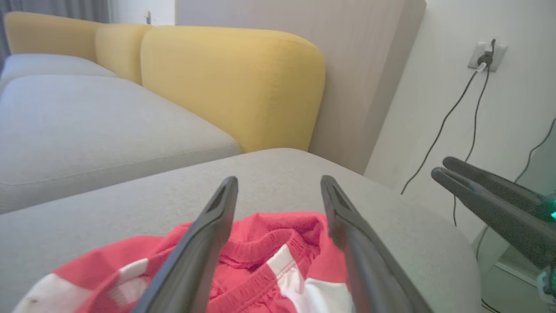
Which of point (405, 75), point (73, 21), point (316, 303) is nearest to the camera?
point (316, 303)

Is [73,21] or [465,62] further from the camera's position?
[73,21]

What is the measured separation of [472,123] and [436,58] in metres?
0.284

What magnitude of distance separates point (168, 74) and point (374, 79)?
0.946m

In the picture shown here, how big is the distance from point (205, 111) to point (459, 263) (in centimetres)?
88.1

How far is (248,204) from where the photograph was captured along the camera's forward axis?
12.67 inches

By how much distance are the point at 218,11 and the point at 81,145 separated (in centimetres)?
110.4

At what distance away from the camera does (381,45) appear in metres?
0.689

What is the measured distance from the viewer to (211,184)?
1.173 ft

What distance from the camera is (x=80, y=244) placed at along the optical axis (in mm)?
213

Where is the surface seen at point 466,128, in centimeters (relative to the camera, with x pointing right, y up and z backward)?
(71.8, 14.4, -78.5)

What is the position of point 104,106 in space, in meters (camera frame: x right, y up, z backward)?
(-0.567, 0.193, -0.677)

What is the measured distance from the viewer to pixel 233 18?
110.9 cm

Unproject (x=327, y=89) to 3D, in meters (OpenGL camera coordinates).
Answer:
(0.196, 0.303, -0.844)

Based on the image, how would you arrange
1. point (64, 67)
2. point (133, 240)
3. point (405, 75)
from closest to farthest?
point (133, 240)
point (405, 75)
point (64, 67)

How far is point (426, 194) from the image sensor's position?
0.912 meters

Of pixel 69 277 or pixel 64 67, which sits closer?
pixel 69 277

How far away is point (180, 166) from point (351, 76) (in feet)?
2.155

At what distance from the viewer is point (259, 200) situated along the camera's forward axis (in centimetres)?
33.6

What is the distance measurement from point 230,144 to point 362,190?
1.382ft

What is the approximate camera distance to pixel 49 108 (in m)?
0.594

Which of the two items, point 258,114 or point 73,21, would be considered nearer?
point 258,114

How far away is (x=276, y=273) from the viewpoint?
0.529 ft
